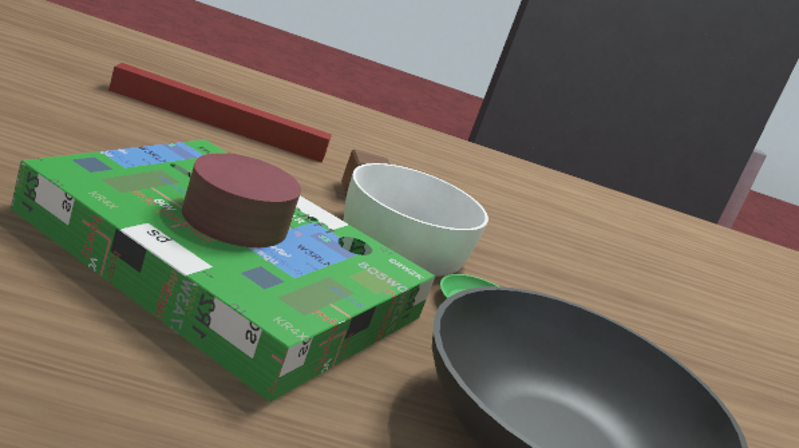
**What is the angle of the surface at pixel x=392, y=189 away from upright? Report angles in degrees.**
7

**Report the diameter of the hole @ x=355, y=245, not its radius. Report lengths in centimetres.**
1.9

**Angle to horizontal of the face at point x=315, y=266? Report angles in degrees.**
0

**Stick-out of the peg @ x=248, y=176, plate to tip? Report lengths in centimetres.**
2.5

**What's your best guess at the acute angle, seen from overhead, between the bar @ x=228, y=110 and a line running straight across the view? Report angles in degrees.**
3

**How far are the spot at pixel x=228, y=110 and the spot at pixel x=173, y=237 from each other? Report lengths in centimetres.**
23.5

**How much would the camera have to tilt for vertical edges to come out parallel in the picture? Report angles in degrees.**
22

